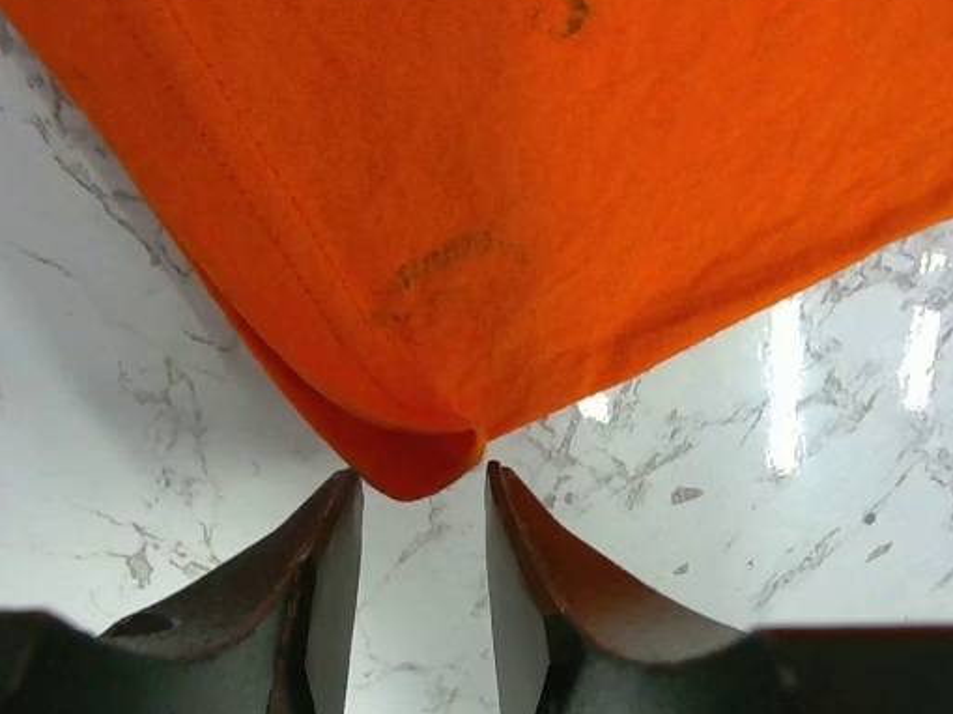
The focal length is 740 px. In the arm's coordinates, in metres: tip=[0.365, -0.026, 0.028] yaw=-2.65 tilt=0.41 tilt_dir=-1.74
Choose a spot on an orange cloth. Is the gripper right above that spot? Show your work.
Orange cloth: pixel (468, 180)
Going straight down, the gripper lands at: (416, 478)
Error right in the image ≈ 0.014 m
Error up in the image ≈ 0.057 m
Image right, in the arm's axes = (cos(yaw), sin(yaw)) = (cos(-2.65), sin(-2.65)) = (-0.882, -0.472)
Image up, in the arm's axes = (-sin(yaw), cos(yaw)) = (0.472, -0.882)
Move = error right × image right + error up × image up = 0.014 × (-0.882, -0.472) + 0.057 × (0.472, -0.882) = (0.015, -0.057) m
Target = tip + move = (0.365, -0.026) + (0.015, -0.057) = (0.380, -0.083) m
Distance to move = √(0.015² + (-0.057)²) = 0.059 m
Lined up (within 0.02 m)? 0.059 ≥ 0.02, so no
